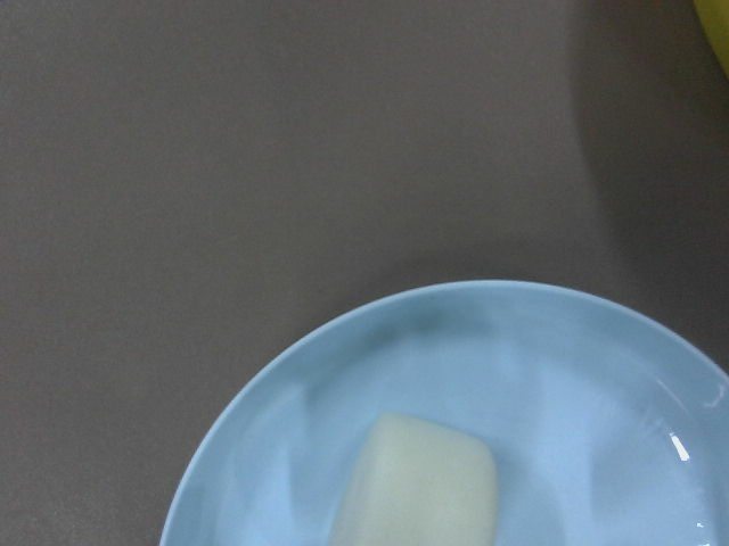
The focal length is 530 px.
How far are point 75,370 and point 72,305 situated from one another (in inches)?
0.79

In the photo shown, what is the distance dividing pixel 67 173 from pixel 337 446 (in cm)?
11.7

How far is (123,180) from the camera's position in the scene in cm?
16.2

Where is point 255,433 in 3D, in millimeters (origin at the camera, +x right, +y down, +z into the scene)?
(-32, 46, 155)

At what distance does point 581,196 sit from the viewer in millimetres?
164

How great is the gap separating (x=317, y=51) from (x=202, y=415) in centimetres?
11.7

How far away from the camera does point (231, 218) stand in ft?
0.533

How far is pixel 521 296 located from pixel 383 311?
38mm

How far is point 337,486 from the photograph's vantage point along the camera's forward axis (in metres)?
0.162

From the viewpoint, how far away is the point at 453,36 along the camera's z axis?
0.162 metres

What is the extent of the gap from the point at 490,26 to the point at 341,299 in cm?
9.6

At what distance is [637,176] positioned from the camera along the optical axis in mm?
164

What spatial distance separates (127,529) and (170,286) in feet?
0.253

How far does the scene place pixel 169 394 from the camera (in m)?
0.163

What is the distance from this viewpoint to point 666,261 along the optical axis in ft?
0.539

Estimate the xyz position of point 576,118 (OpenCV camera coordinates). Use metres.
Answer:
(0.065, -0.049, 0.163)

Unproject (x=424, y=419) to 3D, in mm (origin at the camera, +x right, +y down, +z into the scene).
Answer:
(18, 44, 162)

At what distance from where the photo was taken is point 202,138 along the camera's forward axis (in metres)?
0.162
